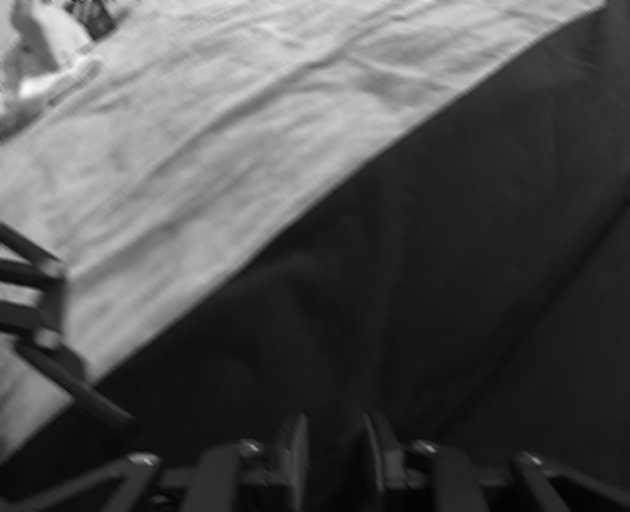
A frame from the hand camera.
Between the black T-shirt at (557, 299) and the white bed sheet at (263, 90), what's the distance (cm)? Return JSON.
{"answer_cm": 23}
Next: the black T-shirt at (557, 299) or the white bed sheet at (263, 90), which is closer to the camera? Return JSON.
{"answer": "black T-shirt"}
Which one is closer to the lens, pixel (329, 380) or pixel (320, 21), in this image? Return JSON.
{"answer": "pixel (329, 380)"}
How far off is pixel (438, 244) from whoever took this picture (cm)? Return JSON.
{"answer_cm": 20}
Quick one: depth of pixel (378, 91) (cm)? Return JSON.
{"answer_cm": 28}
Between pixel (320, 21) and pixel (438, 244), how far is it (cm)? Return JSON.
{"answer_cm": 26}
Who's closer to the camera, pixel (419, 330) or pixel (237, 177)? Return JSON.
{"answer": "pixel (419, 330)"}
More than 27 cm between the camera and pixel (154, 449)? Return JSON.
{"answer": false}
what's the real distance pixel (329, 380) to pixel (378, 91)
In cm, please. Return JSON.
{"answer_cm": 18}
